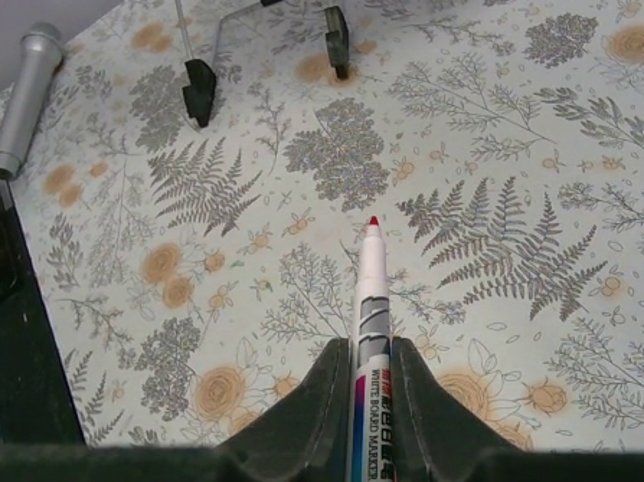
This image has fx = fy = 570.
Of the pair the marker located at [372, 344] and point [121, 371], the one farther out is point [121, 371].
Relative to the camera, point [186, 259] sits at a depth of fifty centimetres.
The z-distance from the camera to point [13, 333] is fifty-four centimetres.
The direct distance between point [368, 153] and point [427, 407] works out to thirty-nine centimetres.
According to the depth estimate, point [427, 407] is ten centimetres from the camera.
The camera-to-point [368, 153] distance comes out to forty-eight centimetres.
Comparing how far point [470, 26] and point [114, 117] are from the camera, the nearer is point [470, 26].
